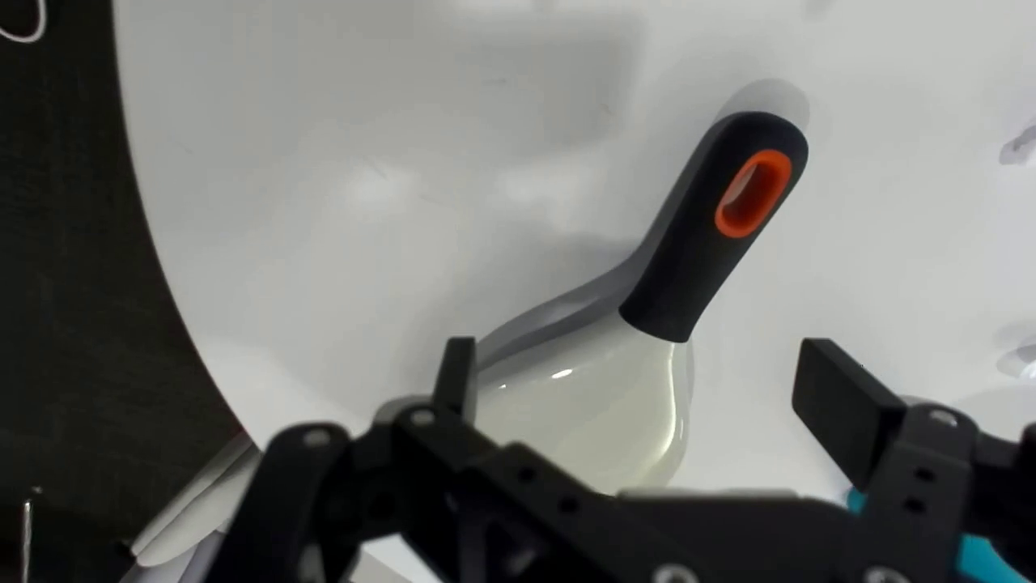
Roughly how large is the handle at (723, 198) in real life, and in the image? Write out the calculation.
Real size ≈ 9.9 cm
Edges: (637, 328), (778, 117)
Size in pixels = √((778 - 637)² + (328 - 117)²) = 254 px
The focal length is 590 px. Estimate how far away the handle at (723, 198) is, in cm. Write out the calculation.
Distance = focal length · real size / size in pixels = 590 · 9.9 / 254 = 23.0 cm
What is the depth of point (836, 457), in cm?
13.9
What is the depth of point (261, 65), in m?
0.226
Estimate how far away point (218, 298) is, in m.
0.296
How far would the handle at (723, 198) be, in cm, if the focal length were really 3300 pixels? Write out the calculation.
Distance = focal length · real size / size in pixels = 3300 · 9.9 / 254 = 128.6 cm
